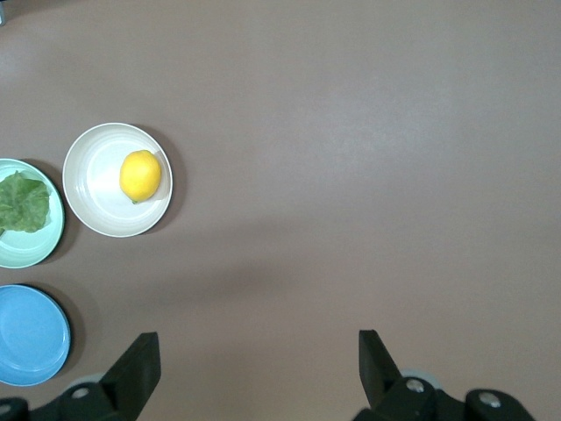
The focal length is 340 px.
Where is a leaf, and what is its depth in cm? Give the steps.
Location: (24, 196)
Endpoints: (24, 178), (24, 231)
Span in pixels = 231 - 178 = 53 px
Actual span ≈ 9.6 cm
Depth = focal length * actual span / span in pixels = 340 * 9.6 / 53 = 61.6 cm
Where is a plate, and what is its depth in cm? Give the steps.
Location: (94, 160)
Endpoints: (117, 123), (117, 237)
Span in pixels = 237 - 123 = 114 px
Actual span ≈ 20.1 cm
Depth = focal length * actual span / span in pixels = 340 * 20.1 / 114 = 59.9 cm
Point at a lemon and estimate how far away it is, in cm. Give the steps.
Location: (141, 170)
Endpoints: (123, 191), (156, 158)
Span in pixels = sqrt((156 - 123)^2 + (191 - 158)^2) = 47 px
Actual span ≈ 7.8 cm
Depth = focal length * actual span / span in pixels = 340 * 7.8 / 47 = 56.4 cm
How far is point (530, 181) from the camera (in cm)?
56.5
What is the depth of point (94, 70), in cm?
59.5
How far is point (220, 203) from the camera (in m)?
0.606
